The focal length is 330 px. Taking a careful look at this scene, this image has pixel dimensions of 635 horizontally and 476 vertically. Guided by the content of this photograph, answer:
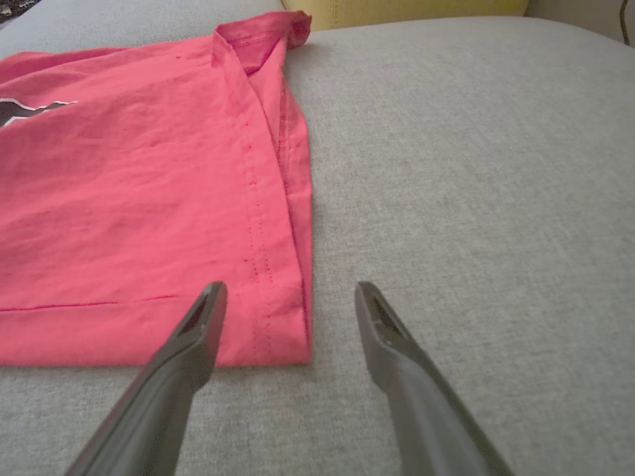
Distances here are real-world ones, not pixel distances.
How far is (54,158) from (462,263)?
0.198 meters

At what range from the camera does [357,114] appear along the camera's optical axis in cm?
20.2

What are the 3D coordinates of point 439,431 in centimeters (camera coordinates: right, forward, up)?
(2.4, 6.2, -3.7)

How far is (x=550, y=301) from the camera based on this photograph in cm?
12.5

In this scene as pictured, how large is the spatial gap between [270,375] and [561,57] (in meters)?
0.316

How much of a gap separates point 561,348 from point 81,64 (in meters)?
0.348

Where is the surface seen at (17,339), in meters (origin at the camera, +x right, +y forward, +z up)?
(-0.109, 0.104, -0.037)

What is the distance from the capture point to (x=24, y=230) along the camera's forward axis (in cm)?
13.0

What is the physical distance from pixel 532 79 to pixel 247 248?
0.229 m

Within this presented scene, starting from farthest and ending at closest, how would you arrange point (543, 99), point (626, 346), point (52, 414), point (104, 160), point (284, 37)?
point (284, 37)
point (543, 99)
point (104, 160)
point (626, 346)
point (52, 414)

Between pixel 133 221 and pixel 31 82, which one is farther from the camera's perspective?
pixel 31 82

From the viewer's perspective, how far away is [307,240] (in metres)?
0.136

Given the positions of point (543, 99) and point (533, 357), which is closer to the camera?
point (533, 357)

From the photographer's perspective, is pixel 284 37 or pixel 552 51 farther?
pixel 552 51

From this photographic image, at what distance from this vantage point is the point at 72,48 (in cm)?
45.2

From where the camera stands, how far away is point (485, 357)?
11.2cm

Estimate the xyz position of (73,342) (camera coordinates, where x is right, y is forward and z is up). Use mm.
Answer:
(-86, 105, -37)

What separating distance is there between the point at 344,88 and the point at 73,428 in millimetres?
228

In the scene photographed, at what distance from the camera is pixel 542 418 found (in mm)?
101

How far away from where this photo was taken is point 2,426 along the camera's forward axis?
9.1 centimetres

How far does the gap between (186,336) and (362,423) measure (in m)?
0.061

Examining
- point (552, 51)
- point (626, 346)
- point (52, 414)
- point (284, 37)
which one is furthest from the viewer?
point (552, 51)

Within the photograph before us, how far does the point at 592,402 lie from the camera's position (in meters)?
0.104
